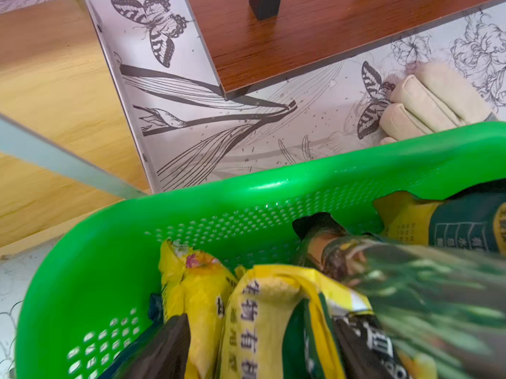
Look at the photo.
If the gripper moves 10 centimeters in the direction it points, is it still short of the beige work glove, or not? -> yes
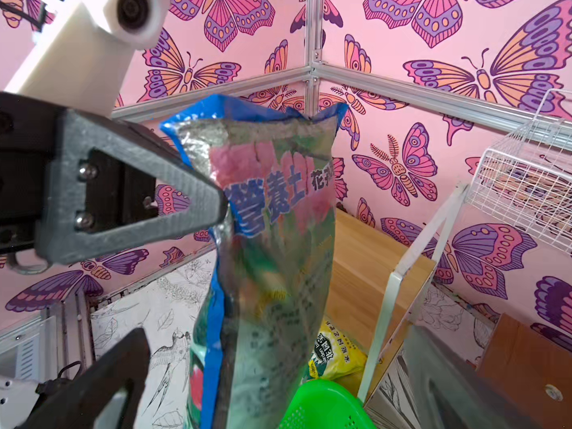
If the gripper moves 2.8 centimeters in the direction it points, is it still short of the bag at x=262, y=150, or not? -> yes
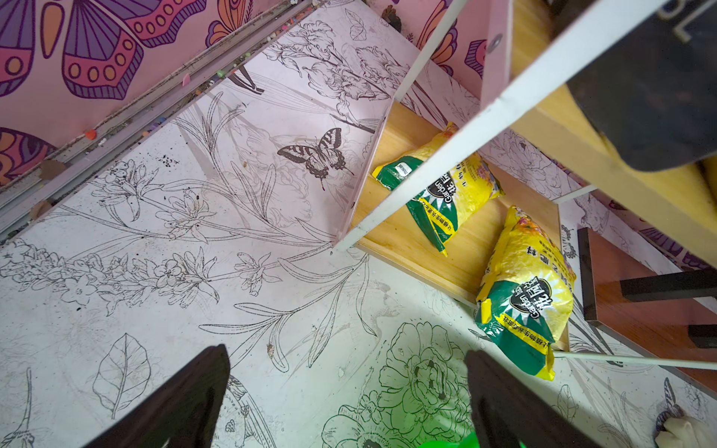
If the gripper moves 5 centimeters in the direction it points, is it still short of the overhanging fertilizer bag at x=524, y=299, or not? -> yes
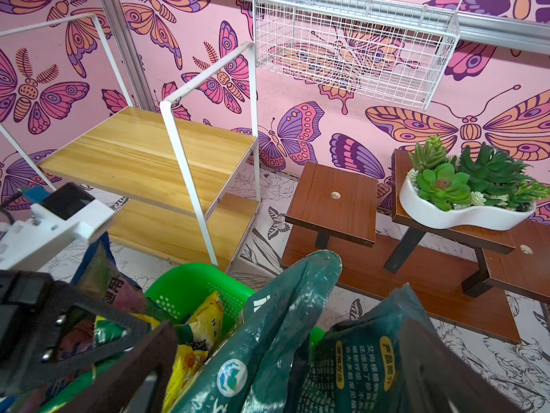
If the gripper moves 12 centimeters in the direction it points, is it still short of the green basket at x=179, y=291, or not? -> yes
